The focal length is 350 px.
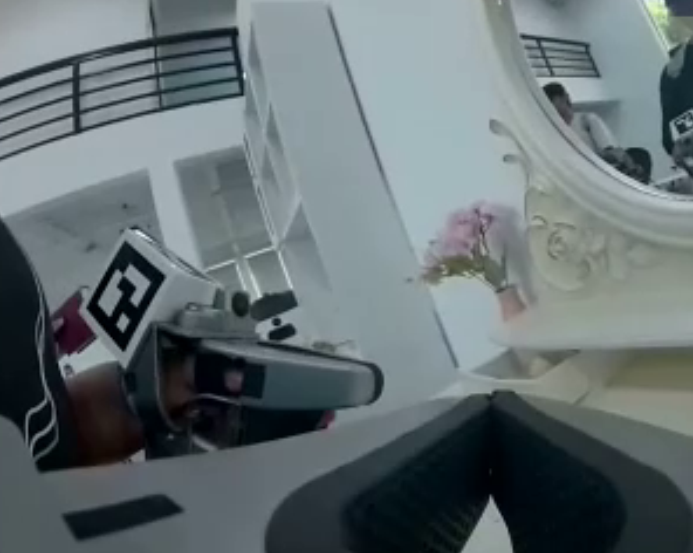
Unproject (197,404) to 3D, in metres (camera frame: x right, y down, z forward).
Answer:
(-0.091, 0.075, 0.221)

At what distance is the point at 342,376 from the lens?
20.6 cm

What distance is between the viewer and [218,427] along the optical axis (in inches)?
8.65

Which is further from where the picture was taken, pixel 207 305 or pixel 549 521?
pixel 207 305

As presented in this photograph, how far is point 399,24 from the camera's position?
70.0 centimetres

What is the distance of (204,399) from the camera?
0.719ft

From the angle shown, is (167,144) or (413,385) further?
(167,144)

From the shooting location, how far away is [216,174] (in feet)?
11.49

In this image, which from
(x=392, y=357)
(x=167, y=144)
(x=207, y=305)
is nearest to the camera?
(x=207, y=305)

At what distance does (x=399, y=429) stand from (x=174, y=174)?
3.47 metres

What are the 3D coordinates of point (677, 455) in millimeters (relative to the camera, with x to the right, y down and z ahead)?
(67, 45, 53)

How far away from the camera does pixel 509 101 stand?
0.47 metres

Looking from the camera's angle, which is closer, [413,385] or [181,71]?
[413,385]

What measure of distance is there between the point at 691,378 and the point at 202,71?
13.556ft

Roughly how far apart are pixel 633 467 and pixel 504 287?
0.60 metres

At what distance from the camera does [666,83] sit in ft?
0.83

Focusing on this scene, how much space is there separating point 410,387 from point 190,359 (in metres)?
0.87

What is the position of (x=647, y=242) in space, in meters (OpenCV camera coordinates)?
(0.361, -0.032, 0.329)

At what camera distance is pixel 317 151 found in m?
1.00

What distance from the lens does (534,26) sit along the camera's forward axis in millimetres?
390

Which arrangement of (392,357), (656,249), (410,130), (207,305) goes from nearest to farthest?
(207,305) → (656,249) → (410,130) → (392,357)

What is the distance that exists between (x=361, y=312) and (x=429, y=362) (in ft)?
0.82
